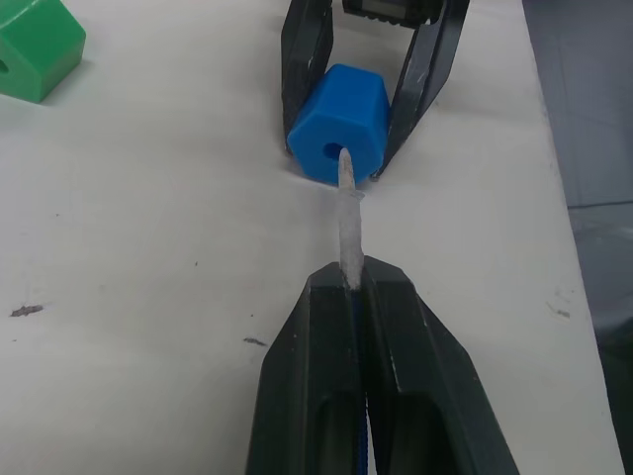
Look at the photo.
width of the bright blue plastic block at x=346, y=111? No need to be exact. Tell me briefly.
Answer:
Roughly 3 cm.
Compute the depth of the bright blue plastic block at x=346, y=111 in camera coordinates. No need to be exact. Tell me briefly.
Answer:
12 cm, roughly.
